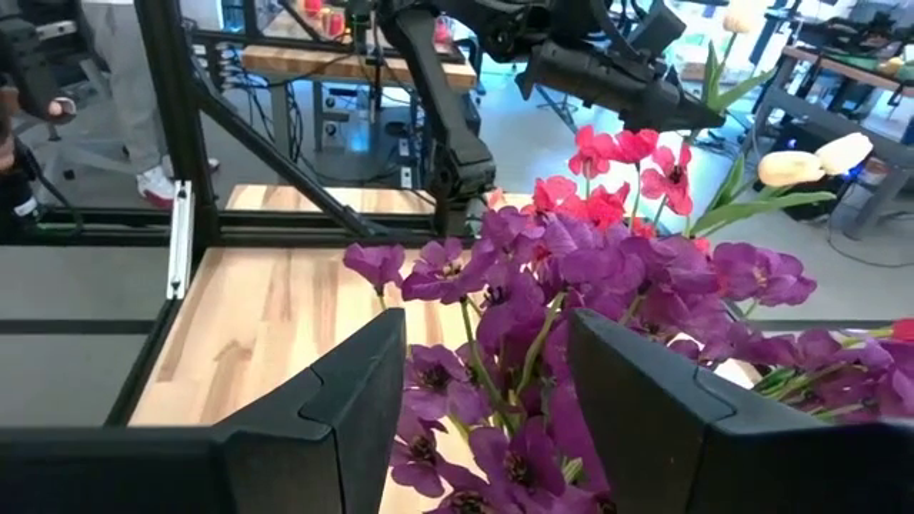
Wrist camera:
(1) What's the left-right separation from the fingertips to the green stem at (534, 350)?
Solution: right: 0.016 m
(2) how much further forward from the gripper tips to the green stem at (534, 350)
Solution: approx. 0.035 m
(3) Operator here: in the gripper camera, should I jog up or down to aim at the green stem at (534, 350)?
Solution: down
